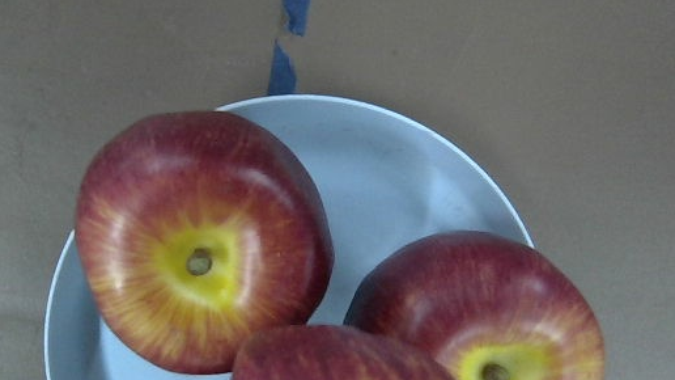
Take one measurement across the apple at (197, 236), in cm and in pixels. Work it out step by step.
Actual span ≈ 6.9 cm
Edge pixels: (95, 301), (304, 169)
Span in pixels = √((304 − 95)² + (301 − 169)²) = 247 px
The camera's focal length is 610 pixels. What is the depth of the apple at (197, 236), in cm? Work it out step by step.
Depth = focal length × actual span ÷ span in pixels = 610 × 6.9 ÷ 247 = 17.0 cm
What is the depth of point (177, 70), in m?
0.222
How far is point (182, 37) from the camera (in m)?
0.220
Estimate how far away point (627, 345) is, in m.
0.245
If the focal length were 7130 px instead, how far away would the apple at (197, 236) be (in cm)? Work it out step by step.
Depth = focal length × actual span ÷ span in pixels = 7130 × 6.9 ÷ 247 = 199.2 cm
